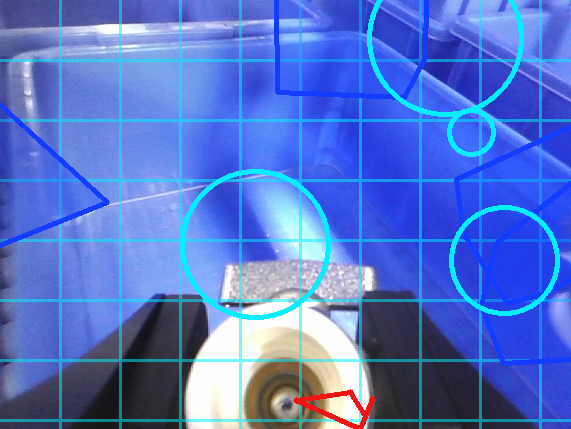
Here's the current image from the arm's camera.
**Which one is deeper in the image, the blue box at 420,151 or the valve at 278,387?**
The blue box

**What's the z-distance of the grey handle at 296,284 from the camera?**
About 11.0 cm

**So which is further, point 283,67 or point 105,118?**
Point 283,67

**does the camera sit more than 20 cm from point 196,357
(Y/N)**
N

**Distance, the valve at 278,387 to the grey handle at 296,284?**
About 2.4 cm

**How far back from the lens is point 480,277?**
About 36.3 cm

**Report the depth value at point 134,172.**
About 41.5 cm

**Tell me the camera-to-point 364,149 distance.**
About 48.6 cm

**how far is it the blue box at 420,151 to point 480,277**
About 12.3 cm

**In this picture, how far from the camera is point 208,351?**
About 9.4 cm

